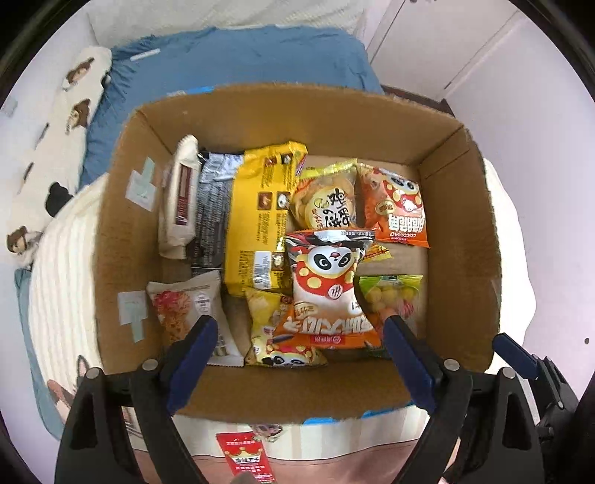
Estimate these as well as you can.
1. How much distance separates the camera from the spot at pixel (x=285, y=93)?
154 millimeters
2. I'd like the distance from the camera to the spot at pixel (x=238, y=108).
167 millimeters
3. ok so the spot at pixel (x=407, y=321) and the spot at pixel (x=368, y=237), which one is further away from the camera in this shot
the spot at pixel (x=407, y=321)
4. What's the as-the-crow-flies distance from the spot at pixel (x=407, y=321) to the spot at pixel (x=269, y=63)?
995 millimeters
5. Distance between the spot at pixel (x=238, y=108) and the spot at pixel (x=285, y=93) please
44 millimeters
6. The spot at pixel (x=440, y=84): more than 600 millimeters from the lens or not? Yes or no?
yes
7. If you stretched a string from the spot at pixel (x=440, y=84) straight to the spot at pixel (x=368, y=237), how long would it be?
2081 millimeters
